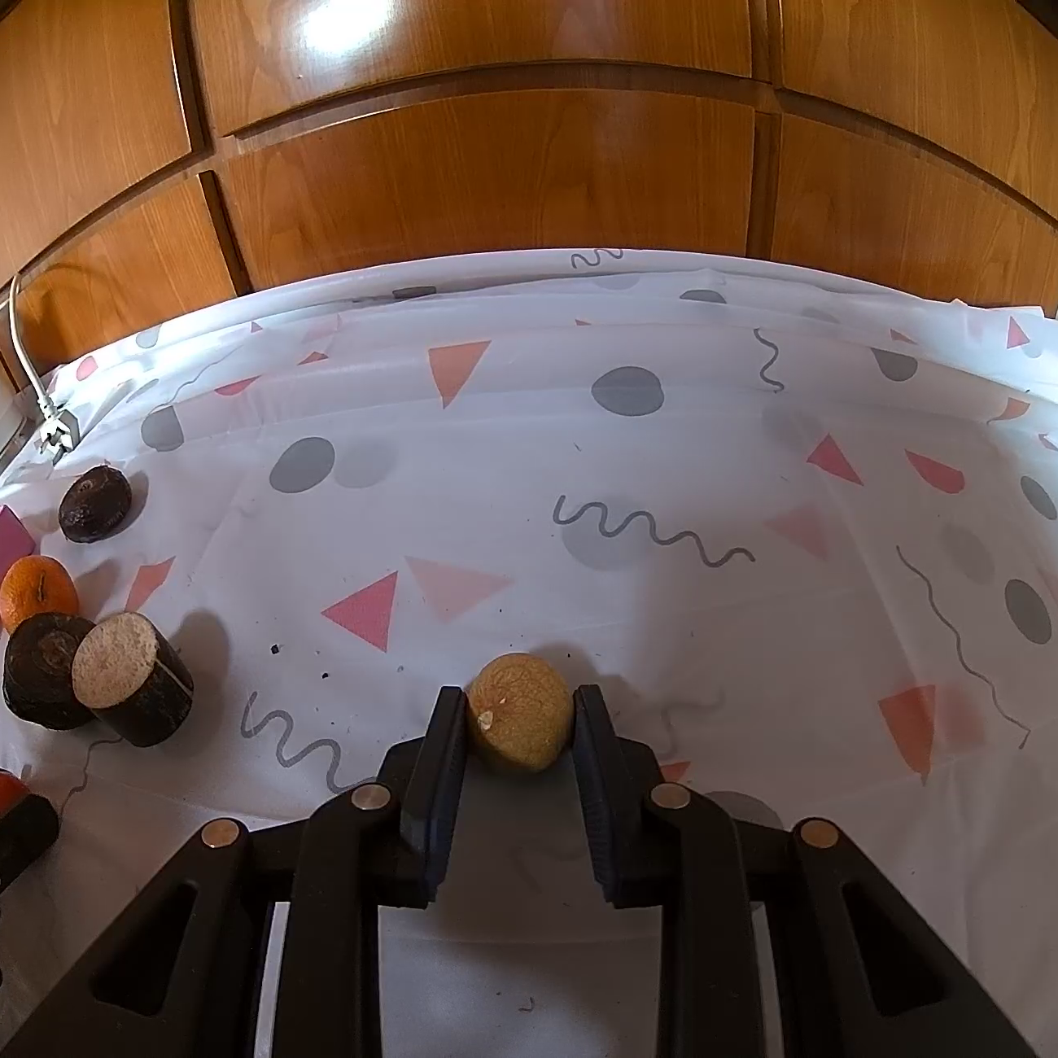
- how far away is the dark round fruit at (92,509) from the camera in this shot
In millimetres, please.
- It's roughly 171 mm from the lens.
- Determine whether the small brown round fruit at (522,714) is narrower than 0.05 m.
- yes
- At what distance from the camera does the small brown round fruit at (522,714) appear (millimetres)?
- Somewhere near 105 mm.
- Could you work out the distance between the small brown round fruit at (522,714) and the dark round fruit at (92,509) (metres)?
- Looks like 0.220 m.
